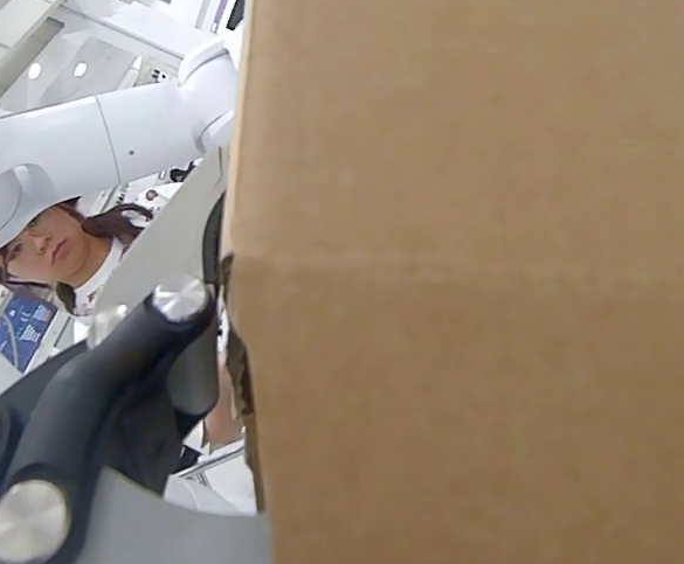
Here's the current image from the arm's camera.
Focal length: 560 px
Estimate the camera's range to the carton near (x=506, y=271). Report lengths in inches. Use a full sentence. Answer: Seen from the camera, the carton near (x=506, y=271) lies at a depth of 2.8 inches.
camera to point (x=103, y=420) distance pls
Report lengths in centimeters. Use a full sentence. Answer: The z-distance from the camera to point (x=103, y=420) is 7.1 centimeters.
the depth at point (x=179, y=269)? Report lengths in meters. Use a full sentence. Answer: The camera sees point (x=179, y=269) at a depth of 0.093 meters.
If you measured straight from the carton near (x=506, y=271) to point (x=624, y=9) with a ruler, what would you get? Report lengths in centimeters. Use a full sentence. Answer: The distance separating the carton near (x=506, y=271) and point (x=624, y=9) is roughly 6.2 centimeters.
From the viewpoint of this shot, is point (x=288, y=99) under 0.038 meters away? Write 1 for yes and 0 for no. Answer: 0
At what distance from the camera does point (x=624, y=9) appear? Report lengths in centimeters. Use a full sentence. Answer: The camera sees point (x=624, y=9) at a depth of 9.6 centimeters.
